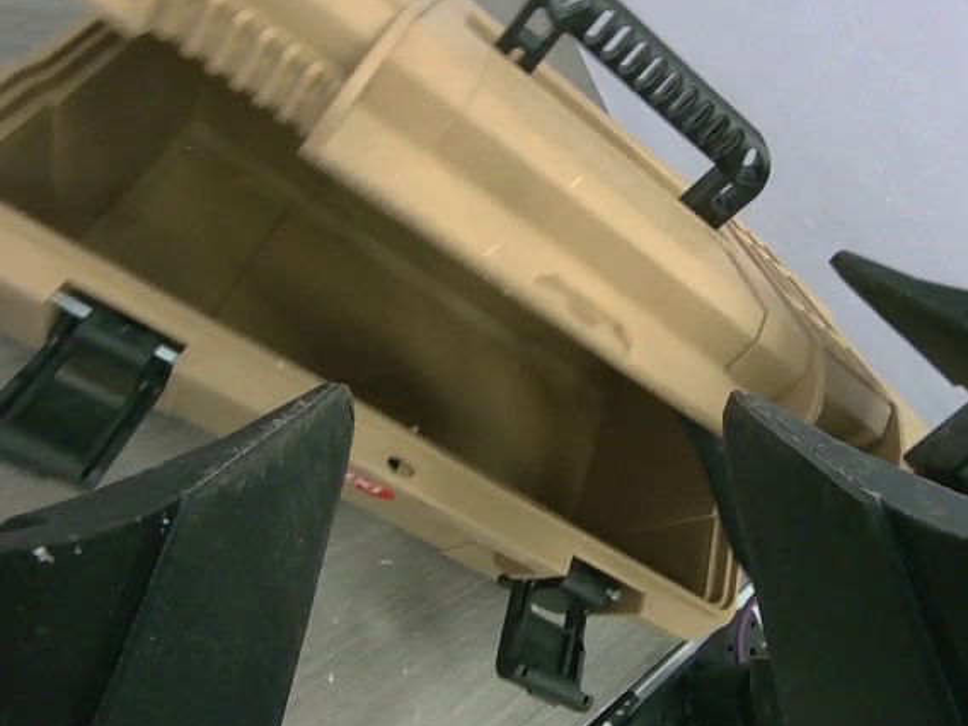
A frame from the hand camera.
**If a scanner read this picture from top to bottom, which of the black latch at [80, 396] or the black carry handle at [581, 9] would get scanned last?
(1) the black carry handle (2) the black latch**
2

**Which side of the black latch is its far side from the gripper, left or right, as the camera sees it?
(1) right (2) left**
2

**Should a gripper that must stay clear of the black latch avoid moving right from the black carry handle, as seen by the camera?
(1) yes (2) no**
2

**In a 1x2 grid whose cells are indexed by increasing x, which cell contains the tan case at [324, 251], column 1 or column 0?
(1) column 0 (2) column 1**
1

